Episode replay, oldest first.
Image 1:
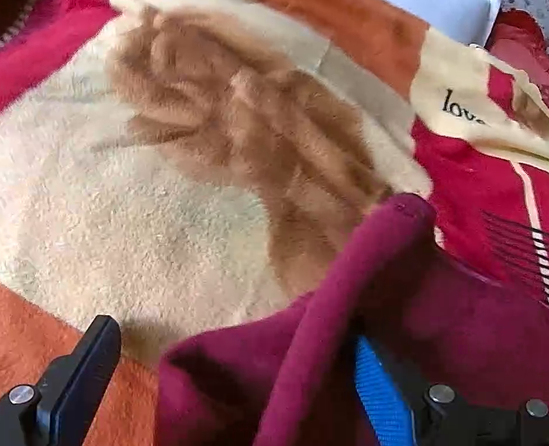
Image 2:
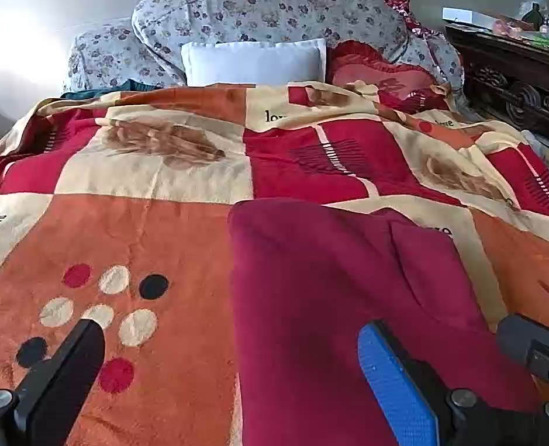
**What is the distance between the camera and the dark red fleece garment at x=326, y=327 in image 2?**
216 millimetres

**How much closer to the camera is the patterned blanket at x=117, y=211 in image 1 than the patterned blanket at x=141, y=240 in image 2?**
236 millimetres

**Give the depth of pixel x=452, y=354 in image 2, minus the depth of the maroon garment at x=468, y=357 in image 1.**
50 millimetres

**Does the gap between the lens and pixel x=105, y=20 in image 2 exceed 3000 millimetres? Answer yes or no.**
No

